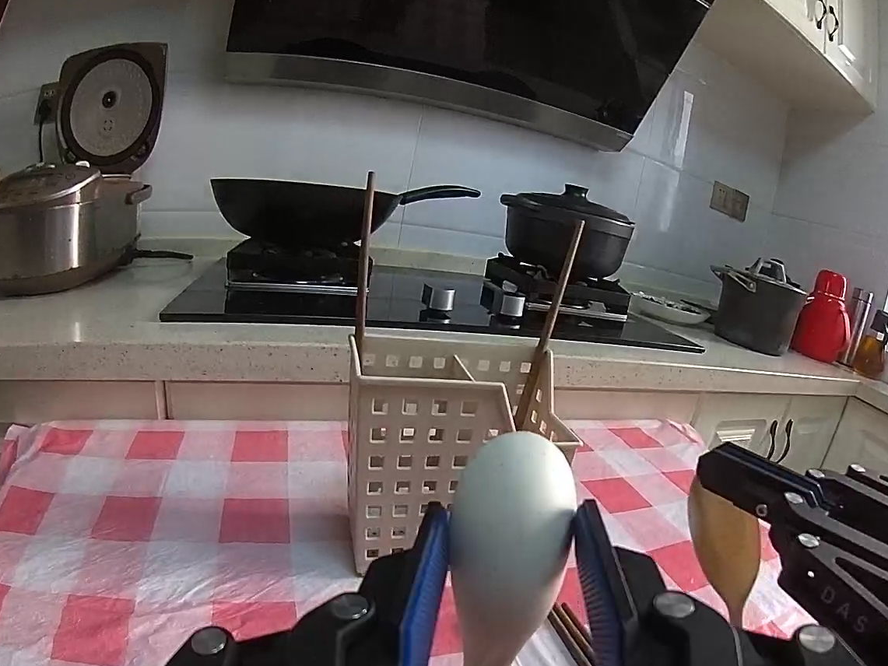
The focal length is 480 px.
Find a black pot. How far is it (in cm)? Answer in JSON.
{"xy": [538, 222], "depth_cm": 75.4}
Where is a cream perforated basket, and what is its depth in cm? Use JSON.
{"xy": [426, 401], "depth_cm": 26.3}
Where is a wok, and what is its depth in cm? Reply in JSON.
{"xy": [288, 215], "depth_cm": 56.1}
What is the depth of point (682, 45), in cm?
79.1
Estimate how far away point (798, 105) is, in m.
1.211
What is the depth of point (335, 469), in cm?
41.5
